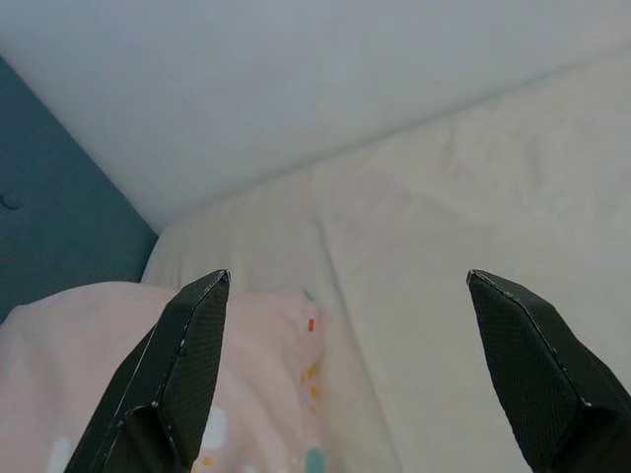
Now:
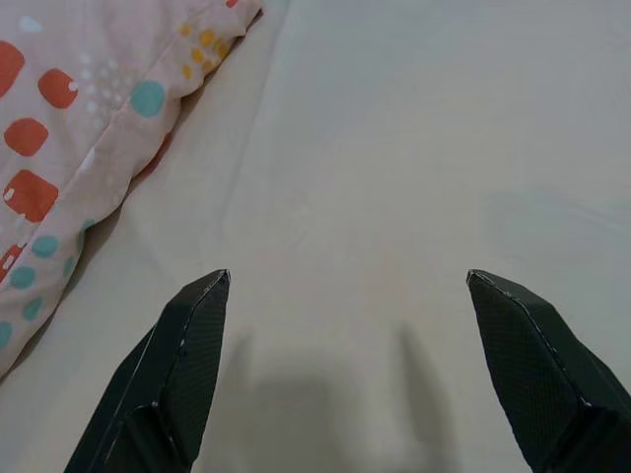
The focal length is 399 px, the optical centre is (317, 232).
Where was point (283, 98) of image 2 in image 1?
[412, 421]
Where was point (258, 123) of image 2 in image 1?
[410, 459]
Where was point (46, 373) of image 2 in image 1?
out of view
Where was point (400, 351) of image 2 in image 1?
out of view
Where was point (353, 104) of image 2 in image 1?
[483, 425]
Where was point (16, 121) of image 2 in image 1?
out of view
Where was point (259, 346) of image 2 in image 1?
out of view
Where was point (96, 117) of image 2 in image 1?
out of view
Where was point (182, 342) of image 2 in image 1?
on the gripper
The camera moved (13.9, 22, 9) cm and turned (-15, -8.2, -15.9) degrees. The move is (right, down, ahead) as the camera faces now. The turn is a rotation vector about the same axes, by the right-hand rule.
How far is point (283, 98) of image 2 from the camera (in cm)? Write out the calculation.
Match in image 1: (412, 421)
Lens distortion: small
Corrected for the turn = (412, 421) rotated by (15, 8.2, 15.9) degrees = (423, 335)
Shift in y = 335 − 98 = 237 px
Pixels from centre = 335 − 232 = 103 px
Depth = (focal length × move down − pixels from centre × move ahead) ÷ shift = (399 × 22 − 103 × 9) ÷ 237 = (8778 − 927) ÷ 237 = 7851 ÷ 237 = 33.1 cm
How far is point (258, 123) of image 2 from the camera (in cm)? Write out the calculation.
Match in image 1: (410, 459)
Lens distortion: small
Corrected for the turn = (410, 459) rotated by (15, 8.2, 15.9) degrees = (410, 364)
Shift in y = 364 − 123 = 241 px
Pixels from centre = 364 − 232 = 132 px
Depth = (focal length × move down − pixels from centre × move ahead) ÷ shift = (399 × 22 − 132 × 9) ÷ 241 = (8778 − 1188) ÷ 241 = 7590 ÷ 241 = 31.5 cm
